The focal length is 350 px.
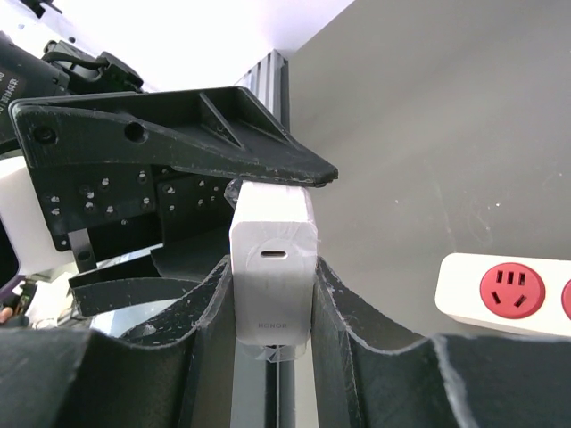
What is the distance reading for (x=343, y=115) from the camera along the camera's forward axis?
46.8 cm

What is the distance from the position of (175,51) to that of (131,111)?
26.34 inches

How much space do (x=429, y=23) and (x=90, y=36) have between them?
64.3 cm

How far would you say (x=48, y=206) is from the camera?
0.506 ft

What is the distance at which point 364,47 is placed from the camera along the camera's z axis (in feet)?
1.630

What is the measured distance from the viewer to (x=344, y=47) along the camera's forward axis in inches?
21.08

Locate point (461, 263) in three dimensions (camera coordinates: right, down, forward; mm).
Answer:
(128, 34, 252)

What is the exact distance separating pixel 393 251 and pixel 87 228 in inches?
10.08

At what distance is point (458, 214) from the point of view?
300mm

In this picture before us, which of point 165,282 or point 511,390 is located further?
point 165,282

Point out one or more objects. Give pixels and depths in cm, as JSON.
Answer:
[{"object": "white charger plug", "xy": [272, 267], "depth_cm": 11.9}, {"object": "white socket strip", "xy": [499, 294], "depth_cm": 22.5}]

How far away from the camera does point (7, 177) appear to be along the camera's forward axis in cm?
14.8

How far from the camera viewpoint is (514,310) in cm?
21.6

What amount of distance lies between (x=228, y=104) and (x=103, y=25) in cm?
67.7

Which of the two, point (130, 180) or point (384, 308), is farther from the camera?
point (384, 308)

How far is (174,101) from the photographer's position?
0.525 feet

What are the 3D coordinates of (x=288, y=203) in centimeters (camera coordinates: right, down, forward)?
(0.1, -0.5, 12.4)

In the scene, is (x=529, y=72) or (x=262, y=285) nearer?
(x=262, y=285)
